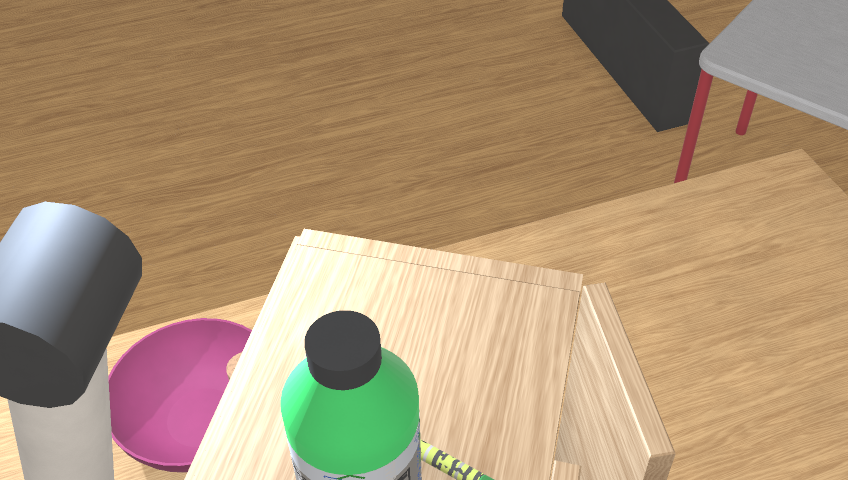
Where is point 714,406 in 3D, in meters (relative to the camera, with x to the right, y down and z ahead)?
(0.328, 0.188, 1.063)

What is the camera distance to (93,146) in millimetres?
2550

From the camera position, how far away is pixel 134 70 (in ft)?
9.13

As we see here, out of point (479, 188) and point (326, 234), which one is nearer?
point (326, 234)

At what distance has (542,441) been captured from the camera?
48.9 centimetres

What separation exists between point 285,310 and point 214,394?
1.862 ft

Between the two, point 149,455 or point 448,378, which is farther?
point 149,455

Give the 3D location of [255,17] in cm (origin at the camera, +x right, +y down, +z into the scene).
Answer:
(-53.1, -70.2, 296.5)

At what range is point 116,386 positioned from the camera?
3.405 ft

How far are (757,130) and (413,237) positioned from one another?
3.309 feet

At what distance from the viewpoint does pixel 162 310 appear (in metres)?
2.15

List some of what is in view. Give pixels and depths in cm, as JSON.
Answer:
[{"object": "bottle", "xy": [351, 405], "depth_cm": 37.5}]

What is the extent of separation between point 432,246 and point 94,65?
49.34 inches

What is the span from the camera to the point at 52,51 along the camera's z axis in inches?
112.42

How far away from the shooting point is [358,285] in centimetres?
56.4

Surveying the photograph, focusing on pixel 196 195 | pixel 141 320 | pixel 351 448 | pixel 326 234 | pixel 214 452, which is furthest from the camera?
pixel 196 195

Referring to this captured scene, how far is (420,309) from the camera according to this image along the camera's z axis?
551 mm

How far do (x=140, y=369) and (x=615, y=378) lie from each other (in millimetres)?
696
